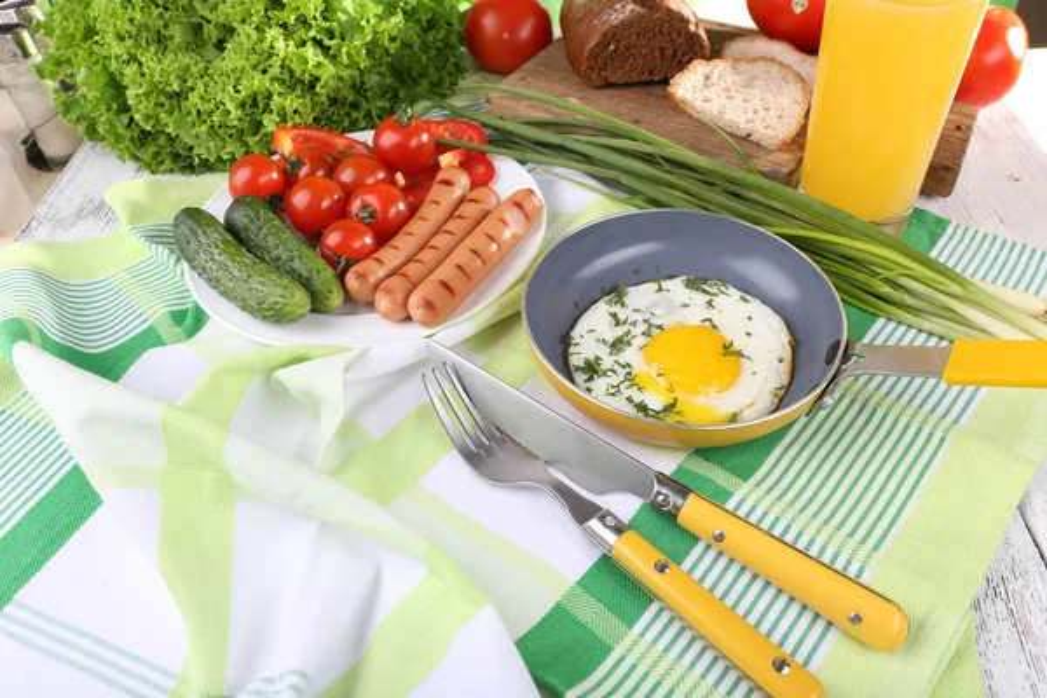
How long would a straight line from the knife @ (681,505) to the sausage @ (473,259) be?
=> Approximately 19.0 cm.
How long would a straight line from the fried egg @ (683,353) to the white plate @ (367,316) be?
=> Approximately 17.0 cm.
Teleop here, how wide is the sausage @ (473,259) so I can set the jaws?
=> Around 2.1 cm, I'd say.
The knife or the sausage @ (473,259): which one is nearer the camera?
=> The knife is nearer.
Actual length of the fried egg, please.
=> close to 10.4 cm
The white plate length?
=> 16.9 cm.
